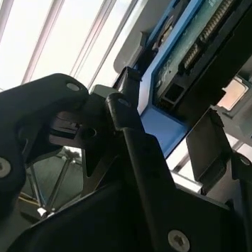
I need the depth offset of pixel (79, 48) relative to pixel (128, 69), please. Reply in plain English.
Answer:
Around 13.4 centimeters deeper.
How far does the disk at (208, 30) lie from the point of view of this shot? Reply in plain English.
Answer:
That's 11.0 centimeters.
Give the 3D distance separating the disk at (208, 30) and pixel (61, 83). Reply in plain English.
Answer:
Close to 6.1 centimeters.
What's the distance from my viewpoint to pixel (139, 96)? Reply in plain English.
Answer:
Depth: 14.2 centimeters.
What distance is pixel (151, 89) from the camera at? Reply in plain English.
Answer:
The camera is 13.2 centimeters from pixel (151, 89).
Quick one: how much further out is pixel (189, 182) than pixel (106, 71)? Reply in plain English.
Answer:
7.0 centimeters farther.
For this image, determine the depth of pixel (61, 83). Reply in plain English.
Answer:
Around 10.4 centimeters.
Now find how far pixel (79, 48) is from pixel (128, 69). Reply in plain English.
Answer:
Approximately 14.9 centimeters.
